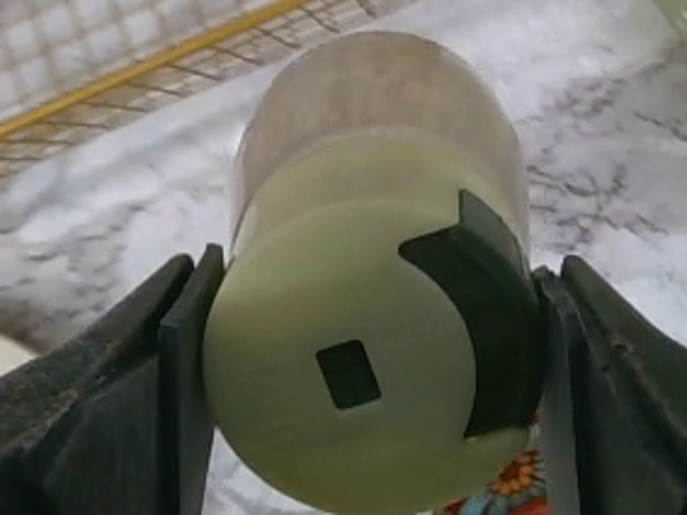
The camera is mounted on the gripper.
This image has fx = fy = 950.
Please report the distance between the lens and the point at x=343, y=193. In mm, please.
125 millimetres.
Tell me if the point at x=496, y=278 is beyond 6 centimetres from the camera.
Yep.
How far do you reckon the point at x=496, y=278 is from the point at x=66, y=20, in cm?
27.9 centimetres.
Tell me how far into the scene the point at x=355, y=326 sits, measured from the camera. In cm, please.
12.5 centimetres.
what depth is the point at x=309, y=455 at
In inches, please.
5.2 inches.
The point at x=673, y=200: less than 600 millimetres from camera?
Yep.
